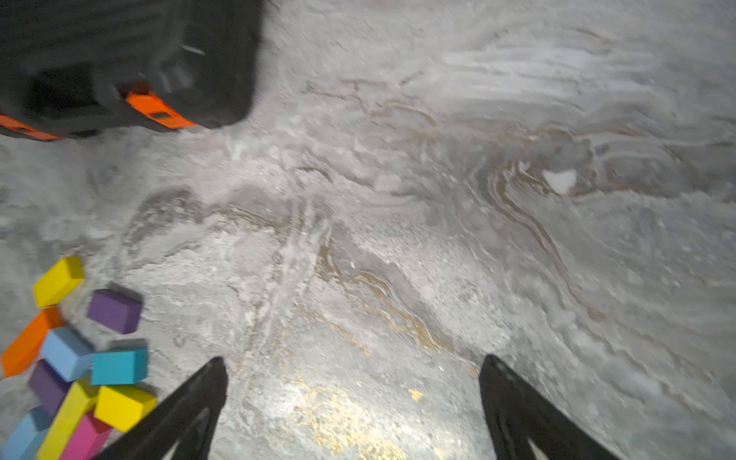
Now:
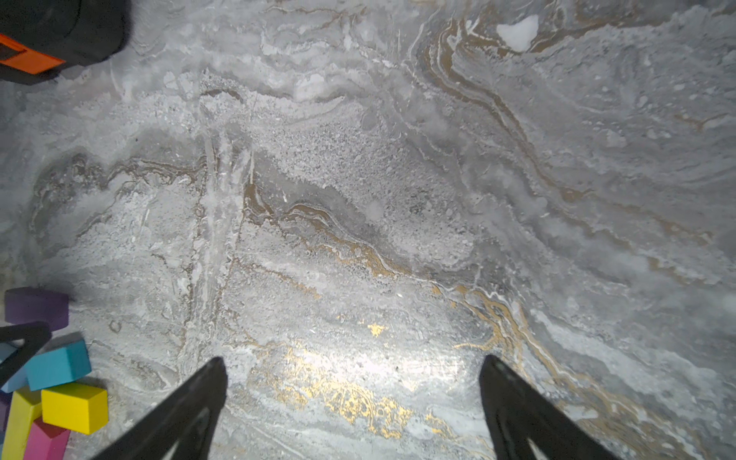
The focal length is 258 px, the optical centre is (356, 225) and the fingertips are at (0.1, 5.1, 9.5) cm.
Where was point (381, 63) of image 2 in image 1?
[448, 177]
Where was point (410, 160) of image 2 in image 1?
[463, 257]
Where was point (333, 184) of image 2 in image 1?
[395, 262]
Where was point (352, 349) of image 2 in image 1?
[392, 408]
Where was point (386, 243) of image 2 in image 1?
[434, 321]
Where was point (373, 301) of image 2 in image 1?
[417, 368]
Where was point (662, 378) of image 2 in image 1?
out of view
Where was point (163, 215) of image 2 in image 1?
[244, 255]
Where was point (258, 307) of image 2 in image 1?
[312, 352]
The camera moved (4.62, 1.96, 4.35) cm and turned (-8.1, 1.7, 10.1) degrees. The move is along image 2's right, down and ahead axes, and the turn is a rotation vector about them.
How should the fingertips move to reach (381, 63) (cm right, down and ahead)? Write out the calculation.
Same point in image 1: (448, 177)
Lens distortion: small, but non-square pixels can throw off triangulation
Depth by eye ≈ 17.6 cm
Right of the camera ≈ 1.7 cm
Down from the camera ≈ -10.3 cm
Offset = (right, down, depth) − fingertips = (1.7, -10.3, 17.6) − (0.1, 5.1, 9.5) = (1.6, -15.4, 8.1) cm
Between the fingers? no
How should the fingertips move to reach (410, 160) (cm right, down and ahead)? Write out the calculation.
Same point in image 1: (463, 257)
Lens distortion: small
Without the rotation = (463, 257) rotated by (8.1, -1.7, -10.1) degrees = (455, 202)
Shift in x = 455 − 410 = 45 px
Pixels from centre = 455 − 356 = 99 px
Depth = (focal length × move right − pixels from centre × move ahead) ÷ shift = (258 × 4.62 − 99 × 4.35) ÷ 45 = (1191.96 − 430.65) ÷ 45 = 761.31 ÷ 45 = 16.9 cm
Right of the camera ≈ 3.5 cm
Down from the camera ≈ -4.0 cm
Offset = (right, down, depth) − fingertips = (3.5, -4.0, 16.9) − (0.1, 5.1, 9.5) = (3.4, -9.1, 7.4) cm
Between the fingers? no
